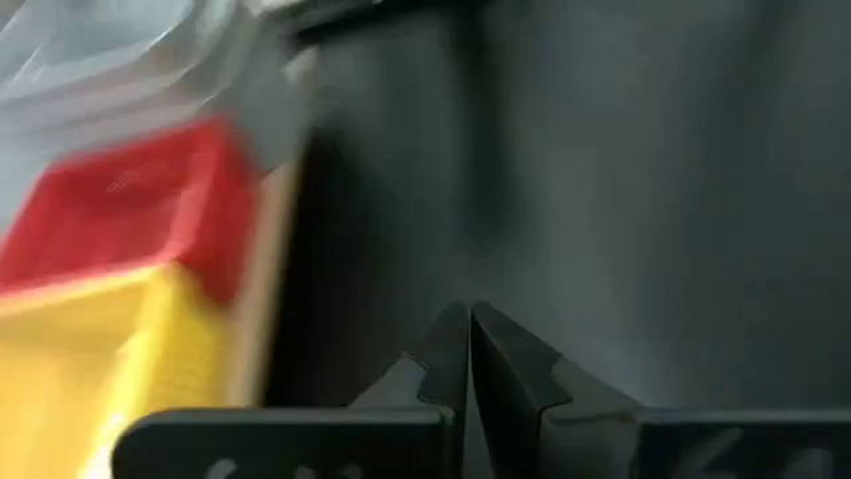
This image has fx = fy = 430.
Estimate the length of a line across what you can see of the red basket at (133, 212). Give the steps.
Physical size: about 16.1 cm
Edge pixels: (25, 202), (253, 212)
Size in pixels = sqrt((253 - 25)^2 + (212 - 202)^2) = 228 px
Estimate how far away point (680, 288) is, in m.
0.261
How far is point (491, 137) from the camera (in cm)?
35.2
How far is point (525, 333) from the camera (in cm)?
8.4
